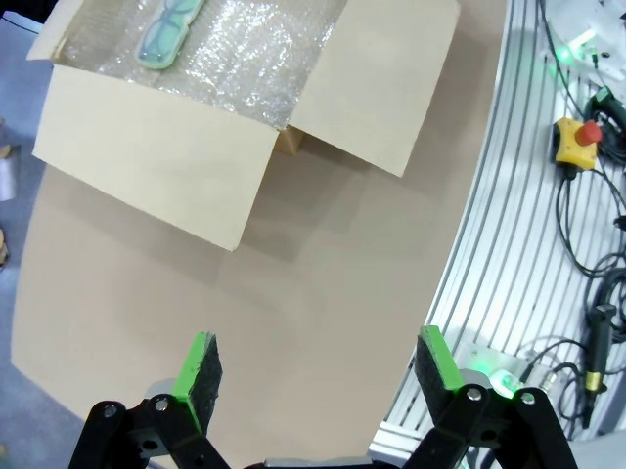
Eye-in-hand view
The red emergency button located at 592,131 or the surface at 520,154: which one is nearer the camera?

the red emergency button located at 592,131

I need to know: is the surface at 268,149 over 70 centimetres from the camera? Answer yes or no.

no

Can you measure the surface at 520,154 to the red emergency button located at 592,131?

14.5 centimetres

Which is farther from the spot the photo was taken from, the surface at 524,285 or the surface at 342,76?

the surface at 524,285

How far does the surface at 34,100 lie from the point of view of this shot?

127.3 centimetres

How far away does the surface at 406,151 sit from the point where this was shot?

33.3 centimetres

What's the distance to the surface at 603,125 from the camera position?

51.6 centimetres

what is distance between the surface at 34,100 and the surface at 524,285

204.6 centimetres

